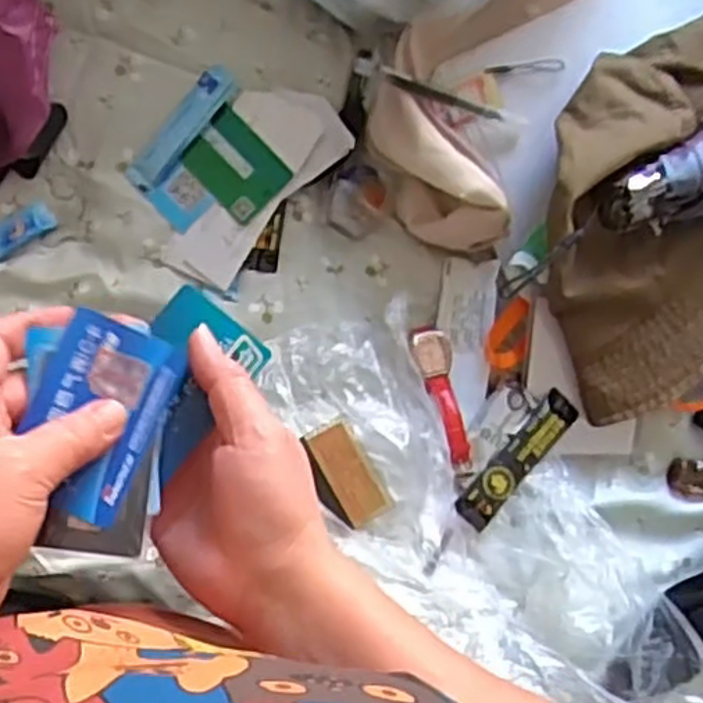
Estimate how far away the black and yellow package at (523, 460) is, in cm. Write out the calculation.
Endpoints: (568, 399), (464, 520)
Actual size: about 12.0 cm
Apparent size = sqrt((568 - 464)^2 + (520 - 399)^2) = 160 px
Focal length: about 880 px
Depth = focal length * actual size / apparent size = 880 * 12.0 / 160 = 66.0 cm
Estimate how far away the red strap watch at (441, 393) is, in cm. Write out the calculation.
Endpoints: (419, 330), (471, 474)
Actual size: about 11.7 cm
Apparent size = sqrt((471 - 419)^2 + (474 - 330)^2) = 153 px
Depth = focal length * actual size / apparent size = 880 * 11.7 / 153 = 67.3 cm
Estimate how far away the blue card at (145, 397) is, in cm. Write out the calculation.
Endpoints: (142, 328), (56, 510)
Actual size: about 8.9 cm
Apparent size = sqrt((142 - 56)^2 + (510 - 328)^2) = 201 px
Depth = focal length * actual size / apparent size = 880 * 8.9 / 201 = 39.0 cm
